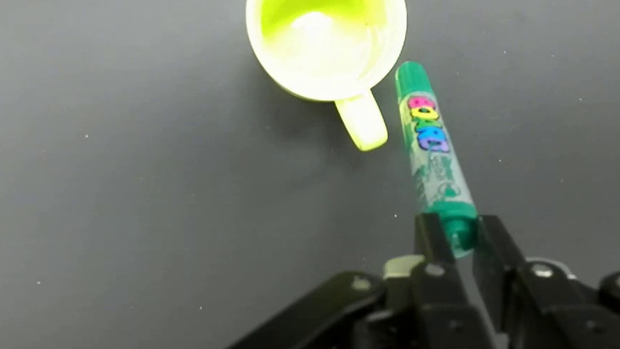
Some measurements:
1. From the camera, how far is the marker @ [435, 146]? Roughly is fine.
roughly 8 inches
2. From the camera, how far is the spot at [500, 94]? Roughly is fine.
roughly 15 inches
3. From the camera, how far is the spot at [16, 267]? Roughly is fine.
roughly 15 inches
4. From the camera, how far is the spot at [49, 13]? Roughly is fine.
roughly 15 inches
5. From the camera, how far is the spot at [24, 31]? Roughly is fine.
roughly 15 inches
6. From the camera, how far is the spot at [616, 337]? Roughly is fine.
roughly 3 inches
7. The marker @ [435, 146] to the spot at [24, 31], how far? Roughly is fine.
roughly 12 inches
